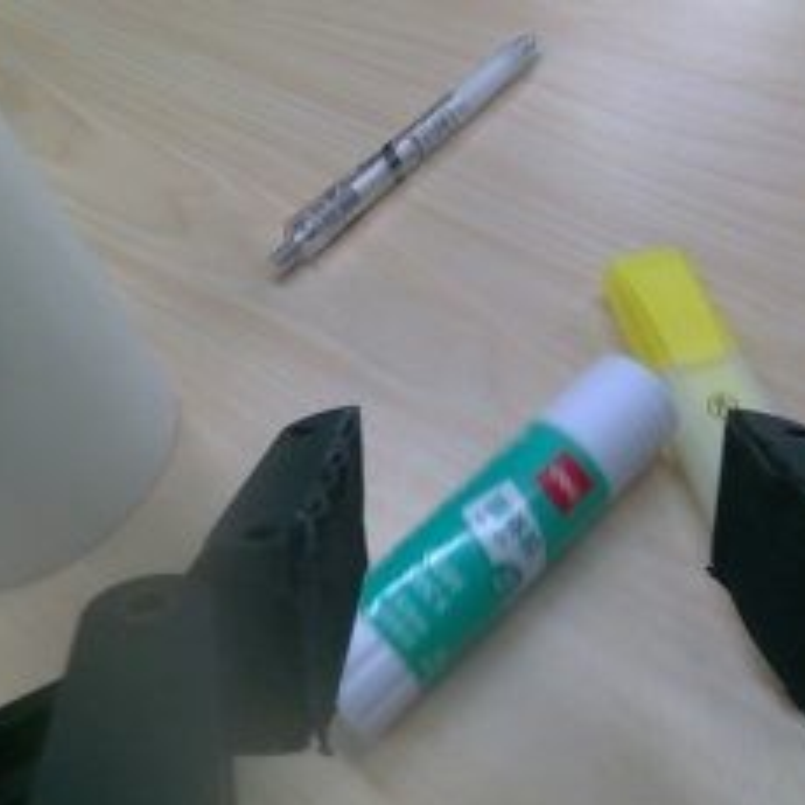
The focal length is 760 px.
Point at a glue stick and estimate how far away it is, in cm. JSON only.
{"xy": [442, 586], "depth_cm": 14.8}
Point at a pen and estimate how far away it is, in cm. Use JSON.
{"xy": [344, 201], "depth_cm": 24.6}
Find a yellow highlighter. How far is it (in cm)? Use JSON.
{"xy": [673, 330], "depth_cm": 19.2}
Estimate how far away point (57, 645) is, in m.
0.175
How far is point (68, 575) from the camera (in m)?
0.185
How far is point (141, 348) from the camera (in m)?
0.198
